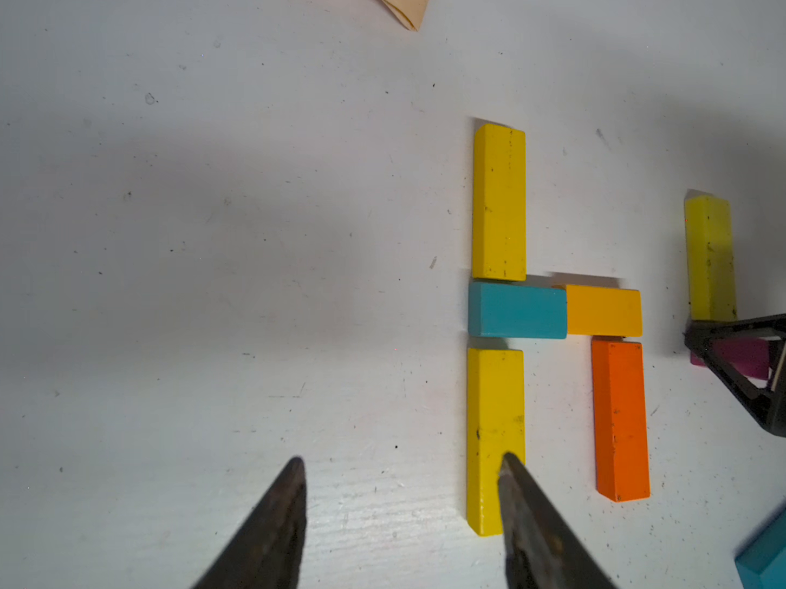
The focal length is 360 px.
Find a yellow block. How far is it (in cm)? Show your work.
Location: (493, 369)
Edges: (467, 442), (524, 442)
Size in pixels = 524 - 467 = 57 px
Real size ~ 3.2 cm
Distance = focal length * real size / size in pixels = 360 * 3.2 / 57 = 20.2 cm
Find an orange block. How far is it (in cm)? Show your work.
Location: (619, 400)
Edges: (595, 421), (645, 419)
Size in pixels = sqrt((645 - 595)**2 + (421 - 419)**2) = 50 px
Real size ~ 3.2 cm
Distance = focal length * real size / size in pixels = 360 * 3.2 / 50 = 23.0 cm
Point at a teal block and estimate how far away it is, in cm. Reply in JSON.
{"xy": [511, 310], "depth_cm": 21.3}
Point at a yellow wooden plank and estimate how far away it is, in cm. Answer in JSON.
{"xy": [706, 211], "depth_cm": 27.5}
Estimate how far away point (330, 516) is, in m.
0.18
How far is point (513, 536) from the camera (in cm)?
8.1
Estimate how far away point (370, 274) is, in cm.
20.6
